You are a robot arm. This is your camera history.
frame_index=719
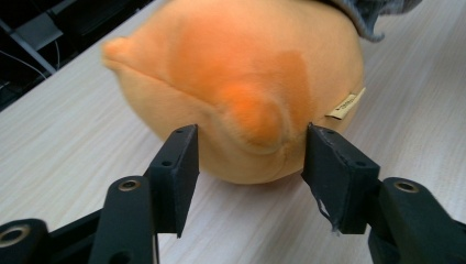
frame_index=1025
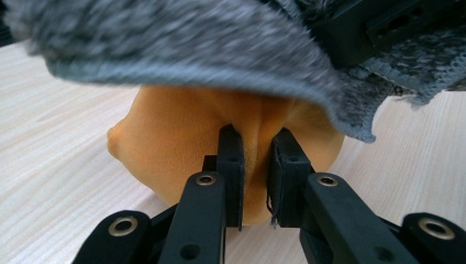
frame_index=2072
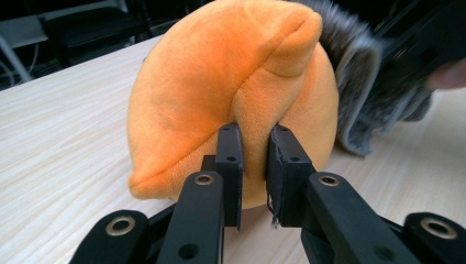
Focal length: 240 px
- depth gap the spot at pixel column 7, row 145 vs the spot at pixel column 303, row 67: 12.5 centimetres.
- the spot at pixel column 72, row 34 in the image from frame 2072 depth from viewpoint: 103.5 centimetres.
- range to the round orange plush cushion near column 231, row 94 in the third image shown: 9.9 centimetres.
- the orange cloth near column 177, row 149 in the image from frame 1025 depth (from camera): 11.0 centimetres.
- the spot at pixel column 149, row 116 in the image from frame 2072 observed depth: 11.2 centimetres.
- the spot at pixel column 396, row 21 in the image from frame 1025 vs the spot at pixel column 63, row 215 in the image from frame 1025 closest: The spot at pixel column 396, row 21 in the image from frame 1025.
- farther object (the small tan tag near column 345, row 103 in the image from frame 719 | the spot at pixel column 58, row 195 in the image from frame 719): The spot at pixel column 58, row 195 in the image from frame 719.
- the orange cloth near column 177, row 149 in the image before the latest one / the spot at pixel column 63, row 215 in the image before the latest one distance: 11.5 centimetres.
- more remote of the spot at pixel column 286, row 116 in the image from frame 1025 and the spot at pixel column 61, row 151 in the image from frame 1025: The spot at pixel column 61, row 151 in the image from frame 1025.
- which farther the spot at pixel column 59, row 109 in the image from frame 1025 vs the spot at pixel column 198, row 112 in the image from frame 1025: The spot at pixel column 59, row 109 in the image from frame 1025.
